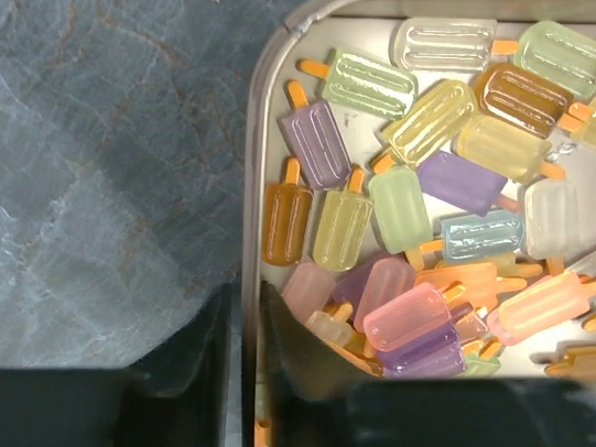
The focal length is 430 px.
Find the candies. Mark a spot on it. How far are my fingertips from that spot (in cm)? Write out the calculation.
Where the fingertips would meet: at (244, 294), depth ≈ 14.9 cm
Candies: at (409, 206), depth ≈ 13.9 cm
Ahead = object depth - fingertip depth = 13.9 - 14.9 = -1.0 cm
Right of the fingertips ≈ 5.3 cm
Down from the fingertips ≈ -3.0 cm
Distance = √(ahead² + right² + down²) = √((-1.0)² + 5.3² + (-3.0)²) = 6.2 cm
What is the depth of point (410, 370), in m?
0.15
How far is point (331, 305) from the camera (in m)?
0.15
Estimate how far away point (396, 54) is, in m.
0.12
